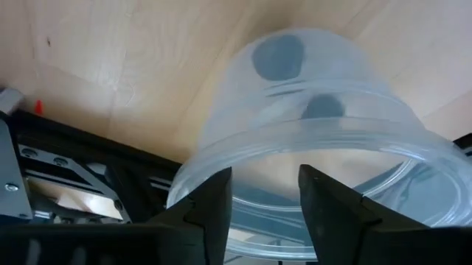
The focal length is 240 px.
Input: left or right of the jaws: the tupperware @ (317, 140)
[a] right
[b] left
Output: [a]
